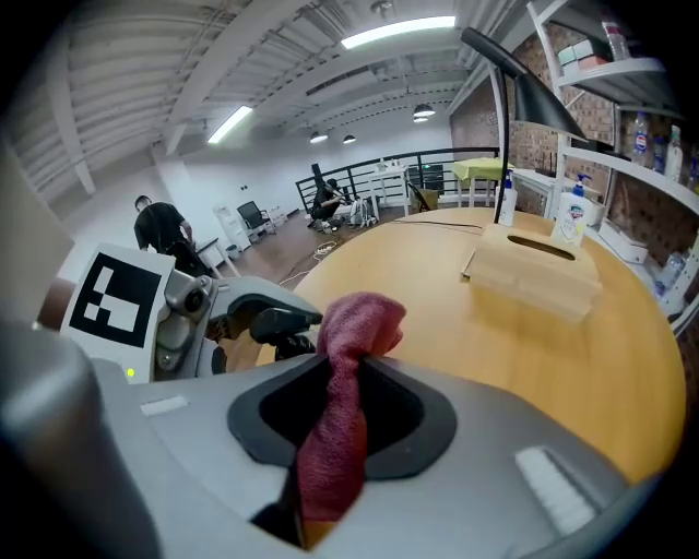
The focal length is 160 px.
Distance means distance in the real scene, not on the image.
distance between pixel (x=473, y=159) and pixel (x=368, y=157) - 3.5 m
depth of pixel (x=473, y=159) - 1.6 m
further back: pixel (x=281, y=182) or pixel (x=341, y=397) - pixel (x=281, y=182)
